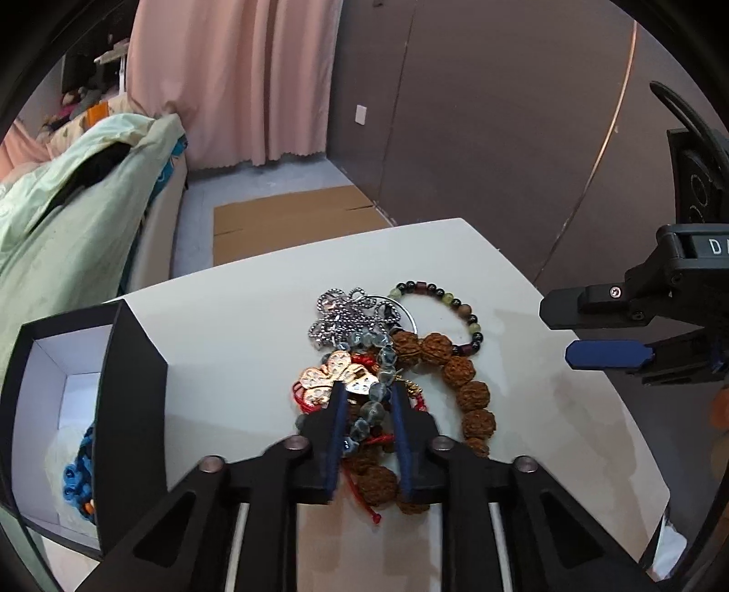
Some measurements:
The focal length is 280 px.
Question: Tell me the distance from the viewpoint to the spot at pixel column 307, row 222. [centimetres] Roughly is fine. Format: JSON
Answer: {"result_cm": 98}

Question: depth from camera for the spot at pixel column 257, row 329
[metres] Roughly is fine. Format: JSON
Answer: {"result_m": 0.16}

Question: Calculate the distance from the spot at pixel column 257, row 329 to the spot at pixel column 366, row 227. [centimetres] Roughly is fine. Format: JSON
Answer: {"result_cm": 91}

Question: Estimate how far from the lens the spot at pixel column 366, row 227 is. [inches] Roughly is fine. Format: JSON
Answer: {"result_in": 39}

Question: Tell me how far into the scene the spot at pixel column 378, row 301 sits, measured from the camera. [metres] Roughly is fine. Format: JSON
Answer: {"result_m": 0.18}

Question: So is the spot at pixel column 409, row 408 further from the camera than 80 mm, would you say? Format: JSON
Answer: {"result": true}

